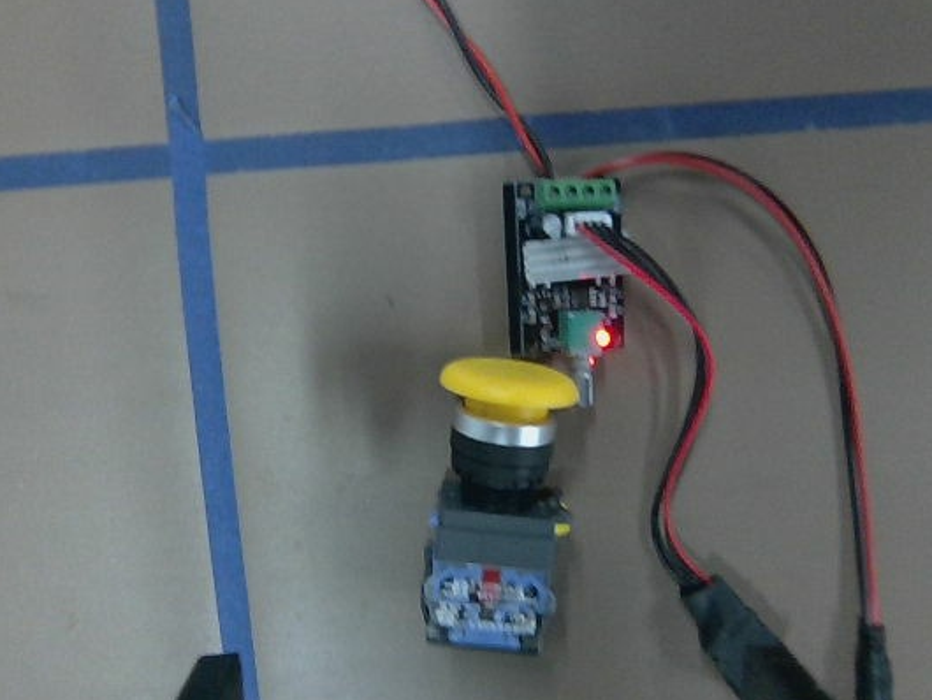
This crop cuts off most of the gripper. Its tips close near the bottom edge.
<question>left or right to line up w/ the small circuit board at (x=563, y=284)?</question>
<answer>right</answer>
<question>Along the gripper frame's vertical axis, how far is the small circuit board at (x=563, y=284) from where the gripper points in cm? Digits only. Positive means down.</question>
<answer>-7.5</answer>
<question>Measured only along the gripper's pointing direction, how far away from the fingertips is the small circuit board at (x=563, y=284) in cm? Digits only.</question>
<answer>8.8</answer>
